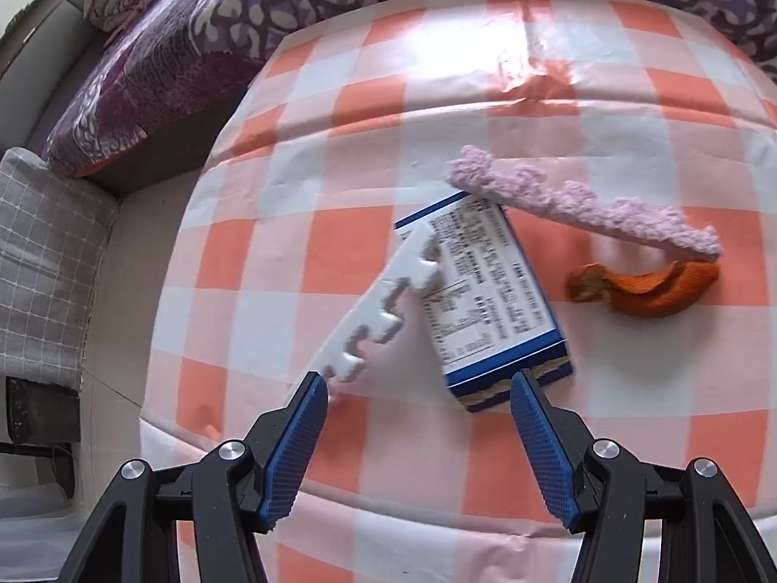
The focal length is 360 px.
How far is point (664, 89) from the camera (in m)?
0.170
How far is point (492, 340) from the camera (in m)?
0.159
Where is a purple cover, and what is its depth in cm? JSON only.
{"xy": [195, 35], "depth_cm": 35.0}
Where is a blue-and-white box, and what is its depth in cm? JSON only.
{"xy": [492, 325], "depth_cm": 16.1}
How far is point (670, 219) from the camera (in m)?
0.148
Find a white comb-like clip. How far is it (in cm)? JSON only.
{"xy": [414, 264], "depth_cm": 16.8}
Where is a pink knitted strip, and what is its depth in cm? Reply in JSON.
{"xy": [519, 186], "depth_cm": 16.3}
